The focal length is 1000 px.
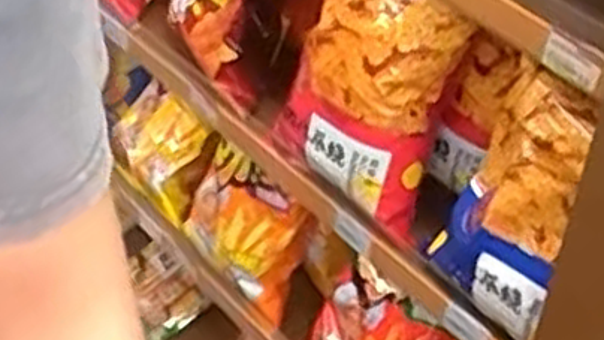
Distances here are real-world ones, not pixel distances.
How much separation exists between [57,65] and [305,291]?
0.779 meters

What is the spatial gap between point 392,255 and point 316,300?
1.045 ft

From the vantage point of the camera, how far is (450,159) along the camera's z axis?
816 mm

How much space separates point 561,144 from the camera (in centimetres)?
63.5

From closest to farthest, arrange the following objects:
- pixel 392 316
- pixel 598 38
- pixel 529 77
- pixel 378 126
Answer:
pixel 598 38 → pixel 529 77 → pixel 378 126 → pixel 392 316

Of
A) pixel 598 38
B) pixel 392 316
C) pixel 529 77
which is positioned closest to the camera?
pixel 598 38

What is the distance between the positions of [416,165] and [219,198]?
0.985ft

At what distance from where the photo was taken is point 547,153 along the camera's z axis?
64.8cm

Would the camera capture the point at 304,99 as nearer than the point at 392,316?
Yes

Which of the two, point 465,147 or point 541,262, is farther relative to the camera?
point 465,147

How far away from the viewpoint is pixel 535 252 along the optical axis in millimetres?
668

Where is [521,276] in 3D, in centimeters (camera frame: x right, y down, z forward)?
(14.9, 7.2, 67.2)

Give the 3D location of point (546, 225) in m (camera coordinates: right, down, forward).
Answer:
(0.164, 0.037, 0.664)

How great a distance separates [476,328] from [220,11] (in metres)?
0.371

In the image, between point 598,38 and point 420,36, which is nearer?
point 598,38

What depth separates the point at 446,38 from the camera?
72.2cm

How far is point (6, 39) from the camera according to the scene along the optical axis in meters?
0.329

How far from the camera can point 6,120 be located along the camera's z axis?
34.0 cm

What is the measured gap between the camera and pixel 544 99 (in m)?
0.649

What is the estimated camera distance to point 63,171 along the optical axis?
0.365 meters

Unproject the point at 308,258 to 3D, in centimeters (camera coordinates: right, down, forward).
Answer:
(0.7, 9.4, 106.7)

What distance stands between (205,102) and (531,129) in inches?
14.24

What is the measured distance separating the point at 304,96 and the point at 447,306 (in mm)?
197
